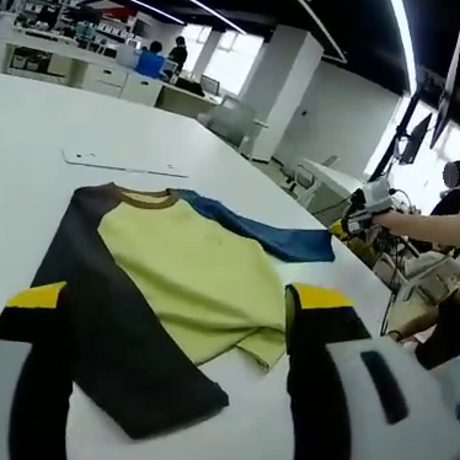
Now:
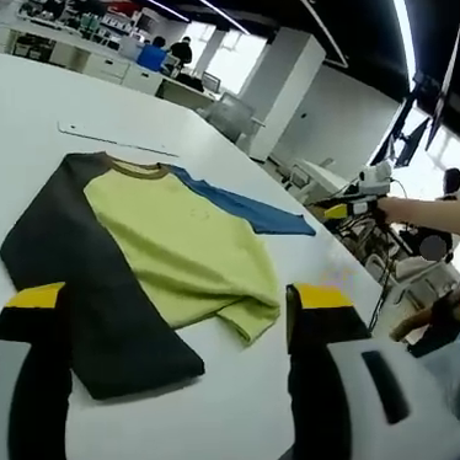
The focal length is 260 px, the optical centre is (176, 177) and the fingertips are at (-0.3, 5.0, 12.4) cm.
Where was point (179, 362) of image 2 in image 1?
[203, 395]
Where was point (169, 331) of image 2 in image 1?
[191, 367]
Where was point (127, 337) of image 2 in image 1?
[152, 376]
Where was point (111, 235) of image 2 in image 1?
[128, 276]
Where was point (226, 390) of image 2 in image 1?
[249, 419]
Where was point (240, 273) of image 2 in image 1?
[255, 303]
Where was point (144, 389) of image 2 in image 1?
[173, 424]
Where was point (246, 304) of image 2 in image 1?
[263, 333]
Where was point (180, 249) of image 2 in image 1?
[197, 284]
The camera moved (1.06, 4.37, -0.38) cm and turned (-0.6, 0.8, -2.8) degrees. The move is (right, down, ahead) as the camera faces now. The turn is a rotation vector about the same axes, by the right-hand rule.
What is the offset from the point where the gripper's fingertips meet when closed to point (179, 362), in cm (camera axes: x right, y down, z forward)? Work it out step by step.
In image 1: (203, 395)
Lens distortion: too large to triangulate
Depth by eye: about 17.4 cm
Right of the camera: about 0.2 cm
Down from the camera: about 15.2 cm
From the fingertips = (right, down, depth) - fingertips = (0.2, 15.2, 17.4) - (-0.3, 5.0, 12.4) = (0.5, 10.2, 5.0) cm
Would closing now pinch that exact spot? no
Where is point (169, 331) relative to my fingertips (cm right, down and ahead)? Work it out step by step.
In image 1: (191, 367)
Lens distortion: too large to triangulate
Depth by eye: about 20.4 cm
Right of the camera: about -0.7 cm
Down from the camera: about 13.9 cm
From the fingertips = (right, down, depth) - fingertips = (-0.7, 13.9, 20.4) - (-0.3, 5.0, 12.4) = (-0.4, 8.9, 8.0) cm
Would closing now pinch that exact spot? no
